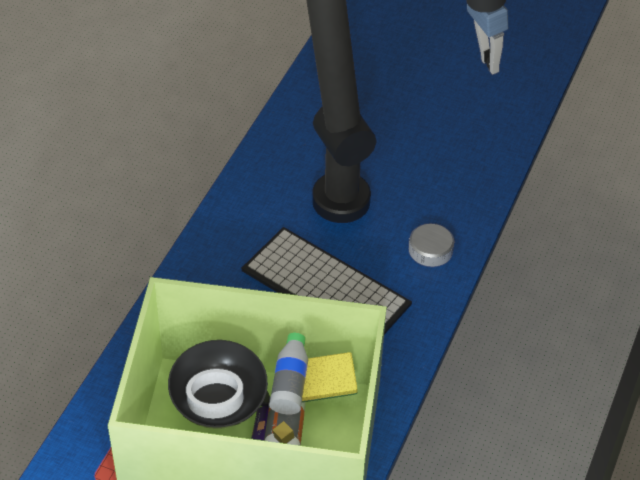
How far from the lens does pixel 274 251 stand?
2736 millimetres

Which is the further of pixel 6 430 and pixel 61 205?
pixel 61 205

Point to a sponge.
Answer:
(329, 377)

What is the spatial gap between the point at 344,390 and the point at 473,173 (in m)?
0.712

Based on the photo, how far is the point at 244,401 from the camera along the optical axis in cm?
236.0

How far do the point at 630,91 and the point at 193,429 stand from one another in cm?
221.8

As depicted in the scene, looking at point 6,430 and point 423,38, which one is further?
point 6,430

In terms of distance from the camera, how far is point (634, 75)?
14.036 feet

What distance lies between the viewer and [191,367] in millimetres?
2372

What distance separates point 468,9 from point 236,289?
0.699 metres

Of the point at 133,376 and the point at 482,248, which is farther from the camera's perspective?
the point at 482,248

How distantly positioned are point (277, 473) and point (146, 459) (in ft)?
0.693

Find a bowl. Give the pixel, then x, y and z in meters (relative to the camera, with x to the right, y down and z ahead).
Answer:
(218, 392), at (-0.167, 0.251, 2.370)

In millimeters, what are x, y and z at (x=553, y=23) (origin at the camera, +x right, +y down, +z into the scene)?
(520, -482, 3204)

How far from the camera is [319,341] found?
2.476 m

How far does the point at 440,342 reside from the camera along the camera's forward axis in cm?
262.0

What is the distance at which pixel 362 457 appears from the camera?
7.219 ft

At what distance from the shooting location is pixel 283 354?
2343 mm

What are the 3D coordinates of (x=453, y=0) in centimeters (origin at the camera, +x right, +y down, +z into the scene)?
(30.1, -54.1, 324.9)
